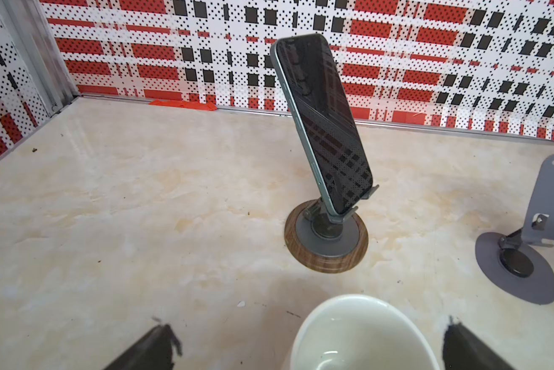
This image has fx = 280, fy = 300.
Prompt: To blur out the grey oval stand at <514, 265> for privacy, which half of the image can stay sharp, left or right?
Response: Left

Prompt: Suppose the robot wants the grey oval stand at <514, 265> to leave its view as fast as possible. Should it rotate the camera right or left?
Response: Left

